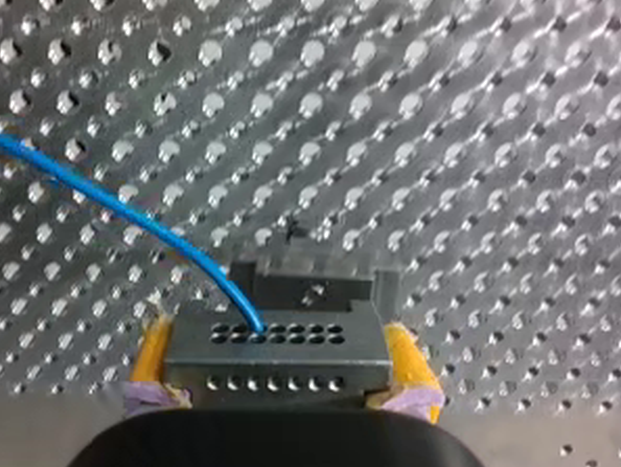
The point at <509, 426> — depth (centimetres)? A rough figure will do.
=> 33 centimetres
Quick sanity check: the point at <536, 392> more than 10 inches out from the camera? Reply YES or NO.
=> YES
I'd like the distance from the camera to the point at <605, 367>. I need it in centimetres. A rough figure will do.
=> 31 centimetres
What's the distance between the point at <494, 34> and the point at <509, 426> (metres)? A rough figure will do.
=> 0.20 metres
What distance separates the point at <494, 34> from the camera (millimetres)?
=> 245 millimetres
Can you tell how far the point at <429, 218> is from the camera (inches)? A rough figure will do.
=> 11 inches
